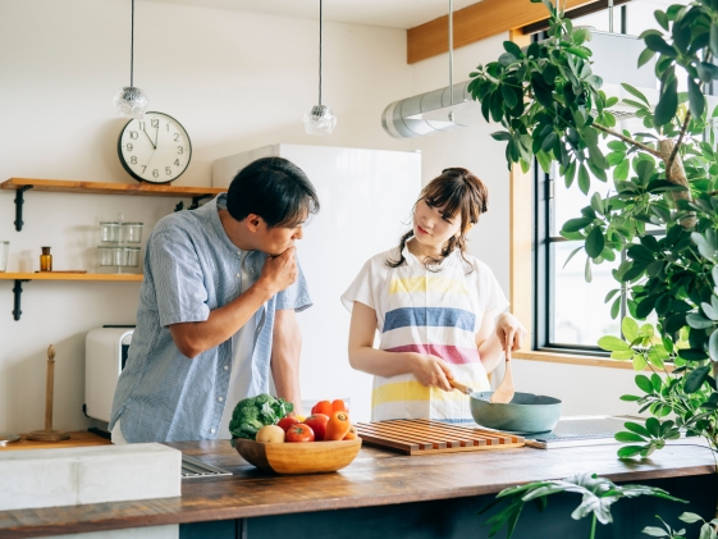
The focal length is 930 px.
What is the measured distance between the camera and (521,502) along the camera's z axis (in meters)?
1.45

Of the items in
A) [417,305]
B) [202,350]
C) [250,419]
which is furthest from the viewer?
[417,305]

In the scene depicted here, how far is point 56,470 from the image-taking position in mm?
1449

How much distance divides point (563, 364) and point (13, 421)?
2589 millimetres

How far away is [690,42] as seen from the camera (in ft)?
4.32

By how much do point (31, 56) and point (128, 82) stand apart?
463 millimetres

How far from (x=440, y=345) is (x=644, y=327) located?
700 millimetres

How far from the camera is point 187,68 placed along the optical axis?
4749 mm

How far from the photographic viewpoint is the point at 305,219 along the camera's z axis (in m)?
2.21

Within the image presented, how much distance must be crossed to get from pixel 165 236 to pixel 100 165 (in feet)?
8.32

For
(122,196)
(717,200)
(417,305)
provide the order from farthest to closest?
(122,196) → (417,305) → (717,200)

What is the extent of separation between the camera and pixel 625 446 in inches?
80.7

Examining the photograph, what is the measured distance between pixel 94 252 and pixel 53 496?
3202 mm

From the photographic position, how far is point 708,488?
204cm

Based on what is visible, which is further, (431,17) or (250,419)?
(431,17)

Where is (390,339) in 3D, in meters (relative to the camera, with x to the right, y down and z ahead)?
(0.09, 0.20, 2.59)

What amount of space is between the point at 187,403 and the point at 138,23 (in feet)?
9.62

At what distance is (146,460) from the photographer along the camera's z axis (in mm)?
1529

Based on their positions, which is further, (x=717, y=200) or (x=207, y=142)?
(x=207, y=142)

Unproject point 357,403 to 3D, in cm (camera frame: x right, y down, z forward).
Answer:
(-1, 64, 442)

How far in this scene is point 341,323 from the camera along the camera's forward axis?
4.39 metres

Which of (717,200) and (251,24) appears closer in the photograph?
(717,200)

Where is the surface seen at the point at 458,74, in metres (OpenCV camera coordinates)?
(0.53, -1.03, 4.89)
